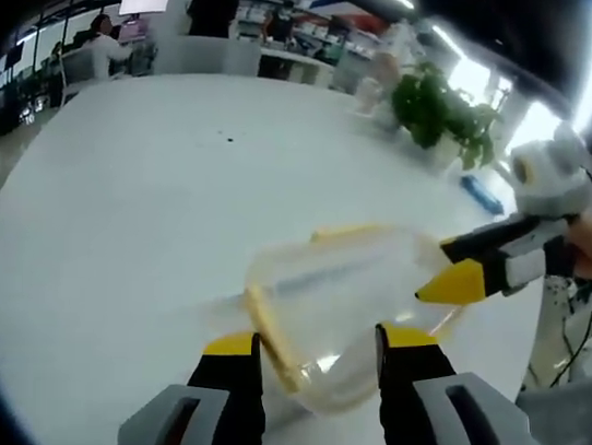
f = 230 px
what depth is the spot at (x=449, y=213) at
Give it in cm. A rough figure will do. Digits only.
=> 42
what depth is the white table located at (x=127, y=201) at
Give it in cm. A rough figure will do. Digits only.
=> 22
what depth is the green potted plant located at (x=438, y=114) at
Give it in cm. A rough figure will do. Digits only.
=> 49
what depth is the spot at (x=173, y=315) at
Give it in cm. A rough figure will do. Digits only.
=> 16
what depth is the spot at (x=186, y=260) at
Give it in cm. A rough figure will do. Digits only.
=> 20
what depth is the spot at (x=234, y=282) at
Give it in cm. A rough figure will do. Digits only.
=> 20
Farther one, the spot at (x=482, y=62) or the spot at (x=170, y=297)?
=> spot at (x=482, y=62)
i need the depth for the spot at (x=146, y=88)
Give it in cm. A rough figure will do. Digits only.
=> 51
